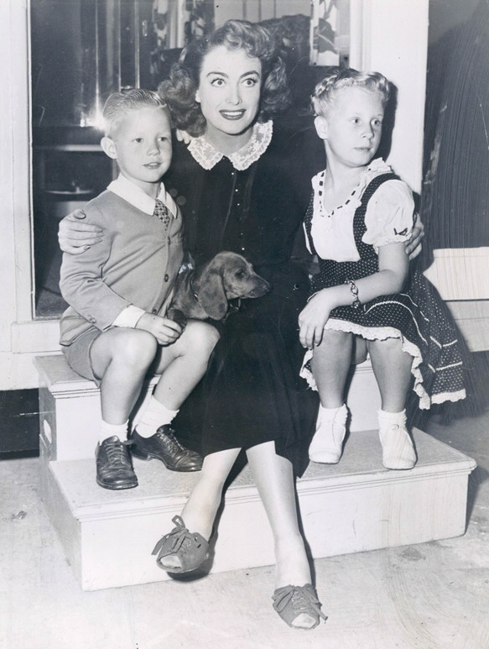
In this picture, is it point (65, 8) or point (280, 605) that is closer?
point (280, 605)

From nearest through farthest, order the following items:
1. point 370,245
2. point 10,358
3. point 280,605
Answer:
point 280,605 → point 370,245 → point 10,358

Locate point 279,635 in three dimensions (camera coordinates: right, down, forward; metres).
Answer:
(0.06, 0.55, 1.22)

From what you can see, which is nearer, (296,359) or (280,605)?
(280,605)

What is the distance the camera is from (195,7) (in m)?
1.61

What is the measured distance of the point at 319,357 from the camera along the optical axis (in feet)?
5.01

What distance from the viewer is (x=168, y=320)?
1.45 meters

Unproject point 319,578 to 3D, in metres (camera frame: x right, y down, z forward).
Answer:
(0.15, 0.52, 1.42)

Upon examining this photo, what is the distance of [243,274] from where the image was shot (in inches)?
59.1

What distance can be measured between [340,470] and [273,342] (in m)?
0.32

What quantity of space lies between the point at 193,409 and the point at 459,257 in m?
0.96

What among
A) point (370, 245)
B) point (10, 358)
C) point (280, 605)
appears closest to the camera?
point (280, 605)

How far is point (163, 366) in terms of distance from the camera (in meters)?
1.51

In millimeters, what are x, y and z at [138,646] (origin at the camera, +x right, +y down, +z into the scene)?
(-181, 551, 1187)

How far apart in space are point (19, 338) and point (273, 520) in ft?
2.80

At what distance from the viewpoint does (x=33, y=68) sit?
1.62 m

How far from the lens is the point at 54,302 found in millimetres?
1815

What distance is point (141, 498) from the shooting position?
1372 millimetres

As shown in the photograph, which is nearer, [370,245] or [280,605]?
[280,605]

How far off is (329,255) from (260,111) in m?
0.36

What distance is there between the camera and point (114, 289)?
57.9 inches

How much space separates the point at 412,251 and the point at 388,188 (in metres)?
0.17

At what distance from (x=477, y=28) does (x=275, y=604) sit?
134 centimetres
